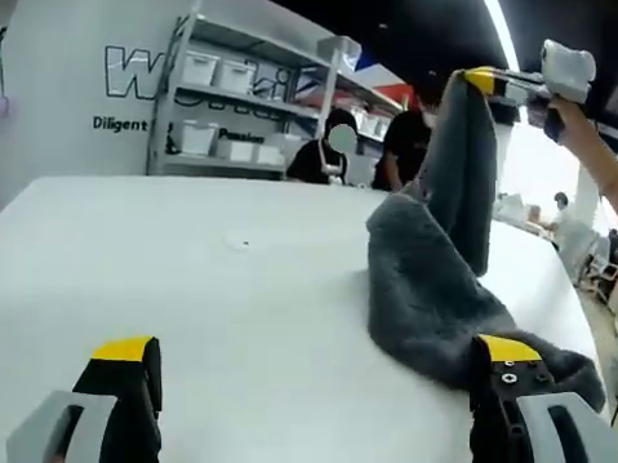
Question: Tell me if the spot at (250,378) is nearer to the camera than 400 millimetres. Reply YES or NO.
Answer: YES

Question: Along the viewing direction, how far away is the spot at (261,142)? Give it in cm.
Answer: 288.2

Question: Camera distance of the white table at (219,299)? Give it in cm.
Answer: 27.0

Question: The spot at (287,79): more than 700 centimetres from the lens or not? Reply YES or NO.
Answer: NO

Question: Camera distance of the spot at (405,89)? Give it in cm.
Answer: 428.5

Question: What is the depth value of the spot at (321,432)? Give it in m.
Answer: 0.145

